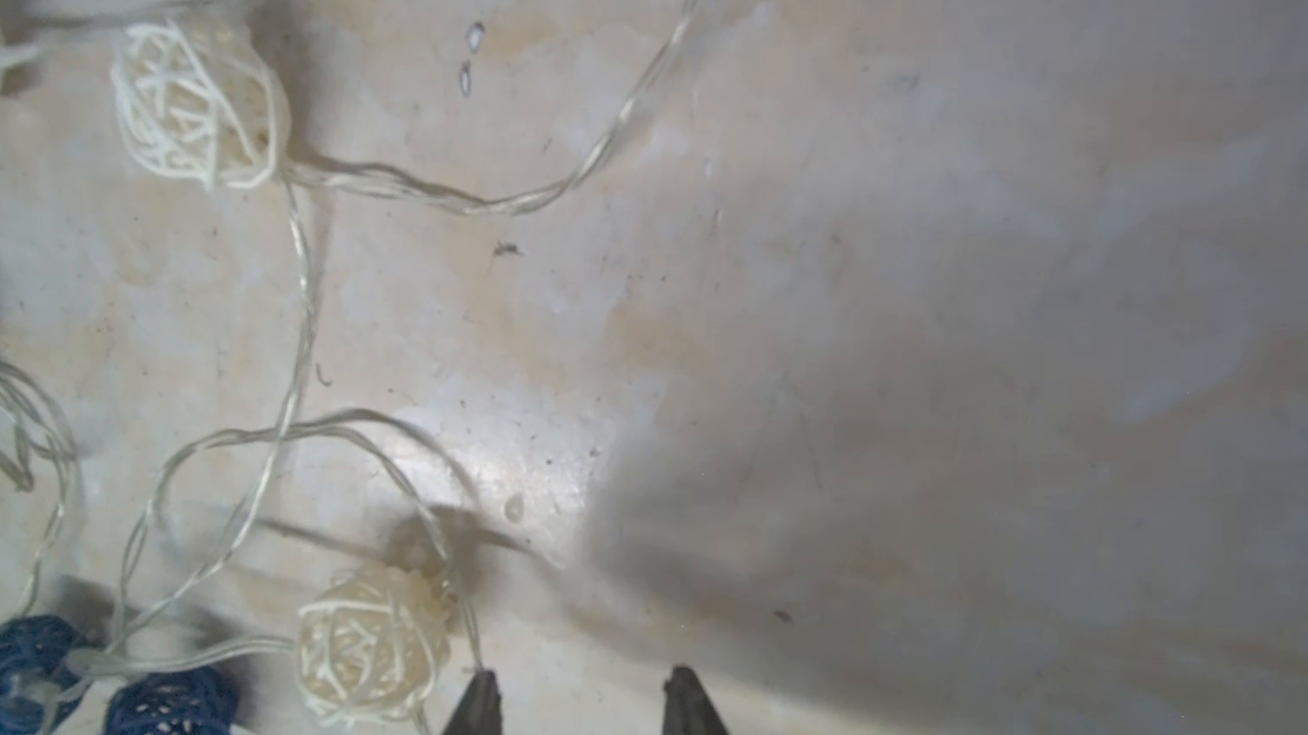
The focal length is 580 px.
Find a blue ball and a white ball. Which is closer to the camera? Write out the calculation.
Blue ball: at (25, 650), depth ≈ 14.9 cm
White ball: at (199, 92), depth ≈ 9.6 cm
Comparison: 9.6 < 14.9
Closer: white ball
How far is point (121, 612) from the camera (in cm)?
15.6
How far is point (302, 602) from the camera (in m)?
0.141
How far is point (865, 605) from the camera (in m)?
0.105
